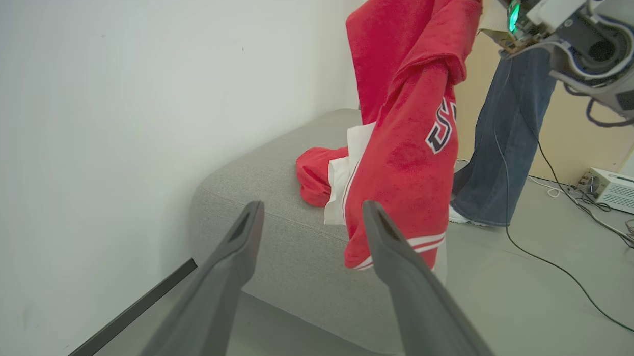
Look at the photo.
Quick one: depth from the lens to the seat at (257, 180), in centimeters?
~52.8 cm
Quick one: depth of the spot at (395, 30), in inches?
~11.0 in
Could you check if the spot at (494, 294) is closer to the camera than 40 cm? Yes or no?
no
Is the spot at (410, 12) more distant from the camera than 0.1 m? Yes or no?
yes
